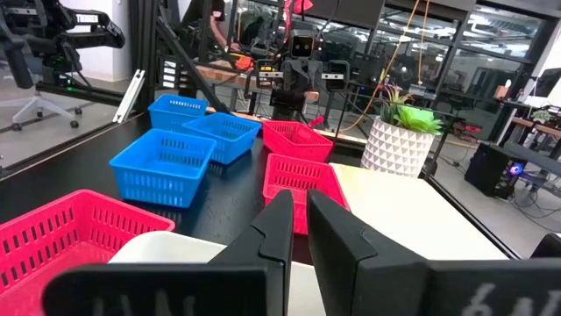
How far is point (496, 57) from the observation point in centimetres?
390.5

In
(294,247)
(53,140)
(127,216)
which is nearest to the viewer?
(127,216)

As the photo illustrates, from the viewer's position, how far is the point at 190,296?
0.114 feet

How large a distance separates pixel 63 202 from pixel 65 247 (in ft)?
0.165

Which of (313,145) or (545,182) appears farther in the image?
(545,182)

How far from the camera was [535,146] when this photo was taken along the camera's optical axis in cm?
307.6

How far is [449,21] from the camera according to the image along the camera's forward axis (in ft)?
13.003

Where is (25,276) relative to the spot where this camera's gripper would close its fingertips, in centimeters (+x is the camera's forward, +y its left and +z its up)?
(14.1, 23.3, -8.7)

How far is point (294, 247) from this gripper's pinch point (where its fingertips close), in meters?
0.273

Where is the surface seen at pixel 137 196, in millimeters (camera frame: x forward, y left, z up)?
(375, 186, -51)

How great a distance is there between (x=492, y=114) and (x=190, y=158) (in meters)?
4.737

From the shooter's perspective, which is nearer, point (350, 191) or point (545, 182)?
point (350, 191)

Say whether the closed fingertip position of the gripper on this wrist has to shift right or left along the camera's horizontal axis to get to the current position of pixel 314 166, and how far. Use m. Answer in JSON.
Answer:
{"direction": "right", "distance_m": 0.049}

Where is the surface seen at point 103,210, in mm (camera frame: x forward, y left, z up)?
(281, 173, -53)

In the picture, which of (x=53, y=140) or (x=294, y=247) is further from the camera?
(x=53, y=140)

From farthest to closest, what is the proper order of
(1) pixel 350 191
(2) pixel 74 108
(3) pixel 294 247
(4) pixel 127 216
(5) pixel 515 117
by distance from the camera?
(5) pixel 515 117 > (2) pixel 74 108 > (1) pixel 350 191 > (3) pixel 294 247 > (4) pixel 127 216

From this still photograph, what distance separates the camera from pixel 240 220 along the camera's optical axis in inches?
15.55

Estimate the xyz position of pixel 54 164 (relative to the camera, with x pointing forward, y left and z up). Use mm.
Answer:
(429, 339, -12)

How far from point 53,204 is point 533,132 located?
4135mm

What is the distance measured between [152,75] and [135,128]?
177 millimetres

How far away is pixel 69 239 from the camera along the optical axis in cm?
28.1

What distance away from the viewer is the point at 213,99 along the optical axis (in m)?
0.728

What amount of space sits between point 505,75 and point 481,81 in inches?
11.17

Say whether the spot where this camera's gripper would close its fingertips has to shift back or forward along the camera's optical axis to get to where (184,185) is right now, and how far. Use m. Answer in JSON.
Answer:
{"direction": "forward", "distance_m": 0.261}

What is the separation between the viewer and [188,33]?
7.260ft

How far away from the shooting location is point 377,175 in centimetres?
52.9

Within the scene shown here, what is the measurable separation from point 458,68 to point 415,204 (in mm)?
4508
